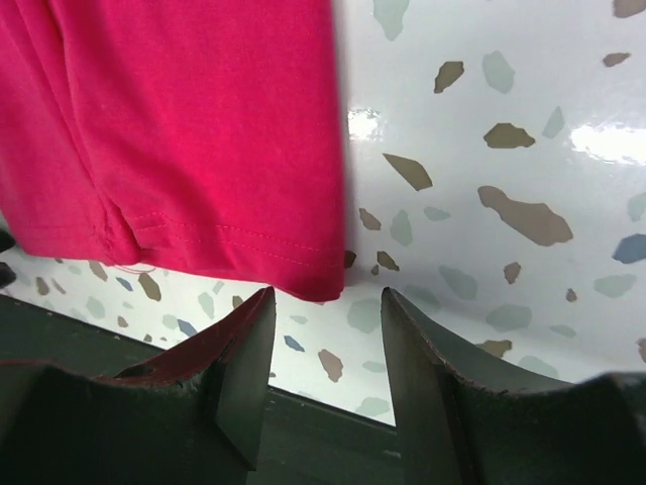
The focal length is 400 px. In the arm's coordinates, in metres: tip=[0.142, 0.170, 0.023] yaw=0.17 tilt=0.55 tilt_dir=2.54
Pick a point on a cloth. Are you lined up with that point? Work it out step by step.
Cloth: pixel (172, 136)
Where the gripper would land: (334, 287)
Error right in the image ≈ -0.068 m
Error up in the image ≈ 0.051 m
Image right, in the arm's axes = (cos(yaw), sin(yaw)) = (cos(0.17), sin(0.17)) = (0.986, 0.169)
Image up, in the arm's axes = (-sin(yaw), cos(yaw)) = (-0.169, 0.986)
Move = error right · image right + error up · image up = -0.068 · (0.986, 0.169) + 0.051 · (-0.169, 0.986) = (-0.076, 0.039) m
New position = tip + move = (0.142, 0.170) + (-0.076, 0.039) = (0.066, 0.209) m
Length of the move = √((-0.076)² + 0.039²) = 0.085 m
Lined up (within 0.02 m)? 0.085 ≥ 0.02, so no
